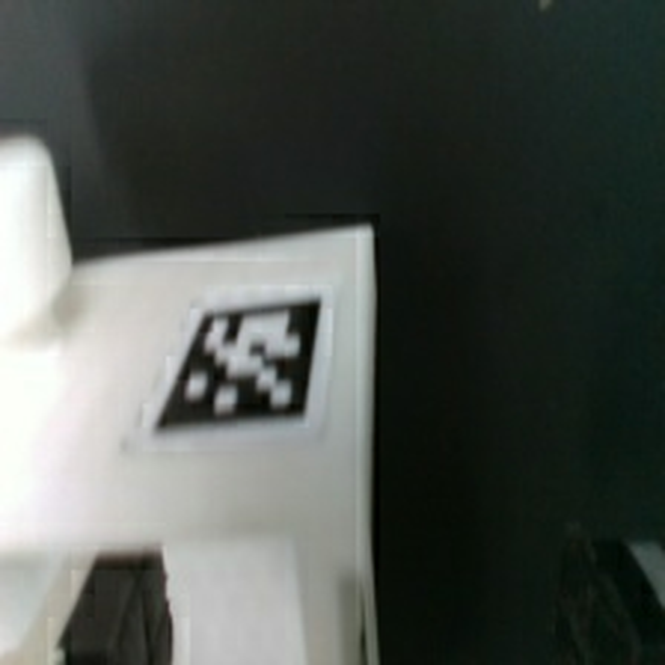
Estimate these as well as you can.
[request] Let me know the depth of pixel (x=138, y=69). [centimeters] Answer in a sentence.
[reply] Relative to the camera, pixel (x=138, y=69) sits at a depth of 8.6 centimeters.
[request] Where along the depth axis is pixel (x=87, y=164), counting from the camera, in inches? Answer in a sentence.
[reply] Pixel (x=87, y=164) has a depth from the camera of 3.6 inches.
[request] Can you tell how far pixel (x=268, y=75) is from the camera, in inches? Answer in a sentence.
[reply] The range from the camera to pixel (x=268, y=75) is 3.3 inches.
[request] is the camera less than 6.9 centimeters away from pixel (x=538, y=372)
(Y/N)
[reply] N
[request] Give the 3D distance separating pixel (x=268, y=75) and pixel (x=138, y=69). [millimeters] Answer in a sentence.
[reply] The straight-line distance between pixel (x=268, y=75) and pixel (x=138, y=69) is 24 millimeters.
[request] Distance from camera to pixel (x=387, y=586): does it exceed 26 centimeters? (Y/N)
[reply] N
